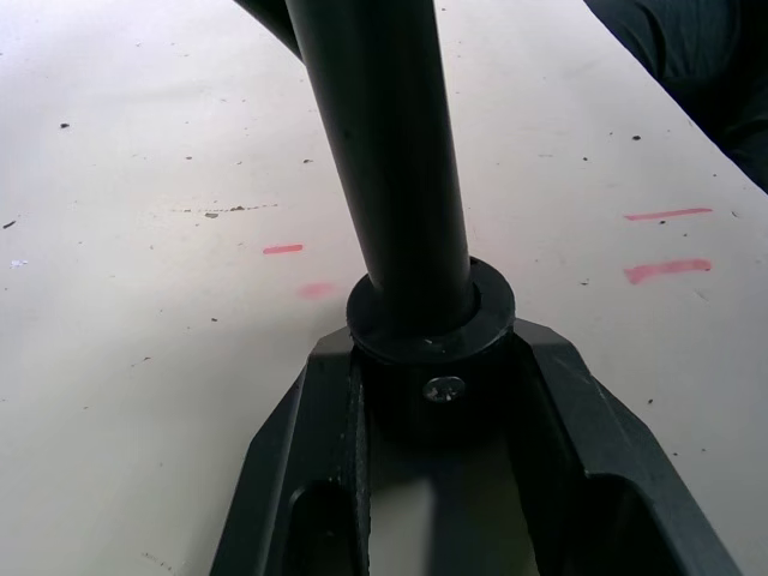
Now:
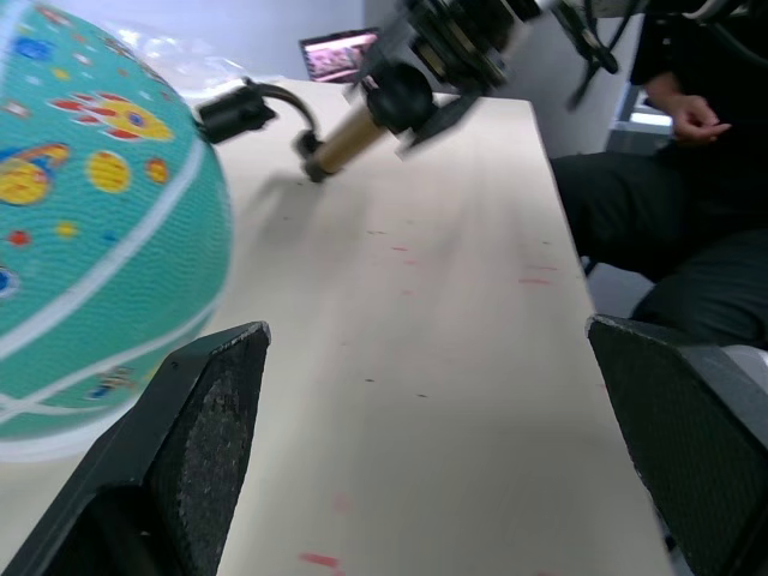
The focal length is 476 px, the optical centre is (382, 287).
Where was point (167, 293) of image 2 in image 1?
out of view
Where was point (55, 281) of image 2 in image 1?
out of view
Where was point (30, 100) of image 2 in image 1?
out of view
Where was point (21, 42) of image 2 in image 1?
out of view
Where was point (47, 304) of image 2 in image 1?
out of view
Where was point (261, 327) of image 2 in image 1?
on the gripper
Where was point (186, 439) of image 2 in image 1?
on the gripper
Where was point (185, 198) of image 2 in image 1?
out of view
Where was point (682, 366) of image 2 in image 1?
on the gripper
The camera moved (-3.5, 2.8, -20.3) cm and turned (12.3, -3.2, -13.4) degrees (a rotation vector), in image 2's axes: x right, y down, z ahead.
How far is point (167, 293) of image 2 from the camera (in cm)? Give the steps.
Same point in image 1: out of view, so can't triangulate
Depth by eye: about 16.9 cm
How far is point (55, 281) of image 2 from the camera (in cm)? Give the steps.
Same point in image 1: out of view, so can't triangulate
Depth by eye: about 14.0 cm
